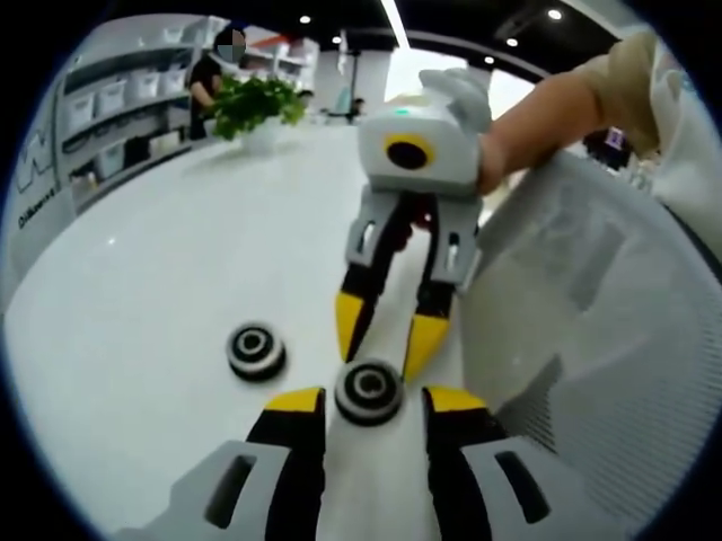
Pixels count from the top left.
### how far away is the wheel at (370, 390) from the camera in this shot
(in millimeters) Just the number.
133

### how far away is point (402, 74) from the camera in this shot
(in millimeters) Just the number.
3430

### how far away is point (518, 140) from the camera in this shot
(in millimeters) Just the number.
177

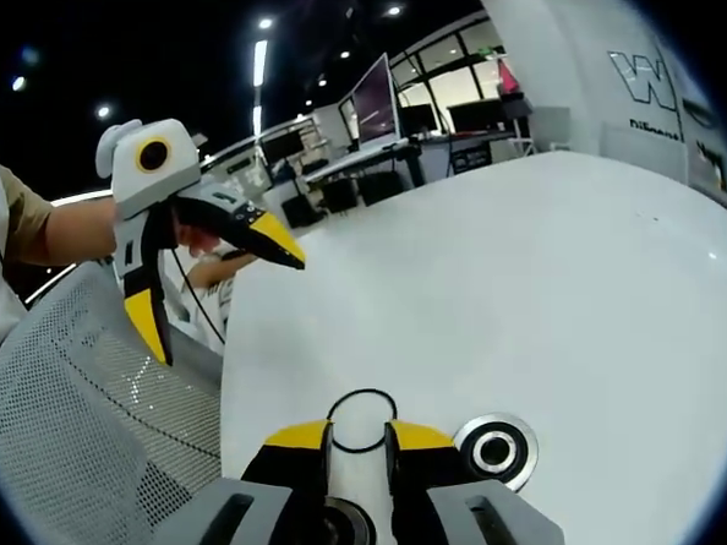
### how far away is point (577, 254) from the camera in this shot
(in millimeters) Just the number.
198

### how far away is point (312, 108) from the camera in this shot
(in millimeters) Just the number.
3808

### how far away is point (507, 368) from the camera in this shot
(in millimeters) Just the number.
133

